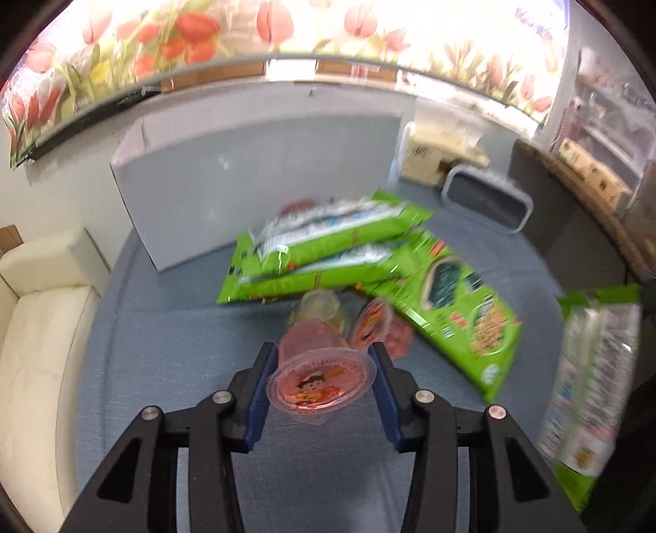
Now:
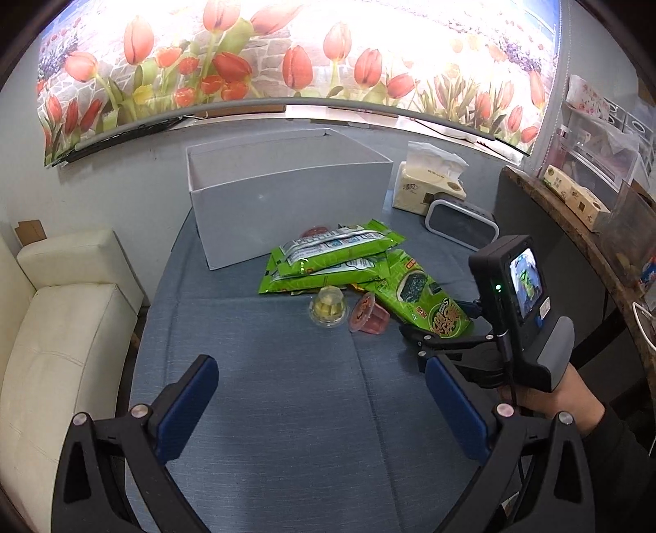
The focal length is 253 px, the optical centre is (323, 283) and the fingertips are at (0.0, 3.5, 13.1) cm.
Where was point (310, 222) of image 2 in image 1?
[291, 194]
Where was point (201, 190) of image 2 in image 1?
[127, 160]
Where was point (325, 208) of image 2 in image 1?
[313, 175]
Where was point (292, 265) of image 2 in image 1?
[264, 259]
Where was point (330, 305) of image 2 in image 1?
[320, 320]
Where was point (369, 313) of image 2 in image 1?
[384, 332]
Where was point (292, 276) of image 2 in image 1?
[266, 275]
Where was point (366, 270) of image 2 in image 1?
[381, 262]
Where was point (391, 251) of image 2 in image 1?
[412, 230]
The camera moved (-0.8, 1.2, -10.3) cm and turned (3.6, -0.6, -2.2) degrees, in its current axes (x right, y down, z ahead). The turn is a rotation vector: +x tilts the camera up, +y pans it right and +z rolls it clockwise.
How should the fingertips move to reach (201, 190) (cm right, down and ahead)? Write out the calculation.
In image 1: (127, 160)
Lens distortion: too large to triangulate
Estimated depth ≈ 23.4 cm
Right of the camera ≈ -13.0 cm
Down from the camera ≈ -9.9 cm
From the fingertips = (right, down, depth) − fingertips = (-13.0, -9.9, 23.4) − (0.0, 3.5, 13.1) = (-13.0, -13.4, 10.3) cm
Is that point where the fingertips would close? no
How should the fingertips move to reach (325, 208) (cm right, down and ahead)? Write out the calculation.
In image 1: (313, 175)
Lens distortion: too large to triangulate
Estimated depth ≈ 34.0 cm
Right of the camera ≈ 0.3 cm
Down from the camera ≈ -10.3 cm
From the fingertips = (right, down, depth) − fingertips = (0.3, -10.3, 34.0) − (0.0, 3.5, 13.1) = (0.3, -13.8, 20.9) cm
Is that point where the fingertips would close? no
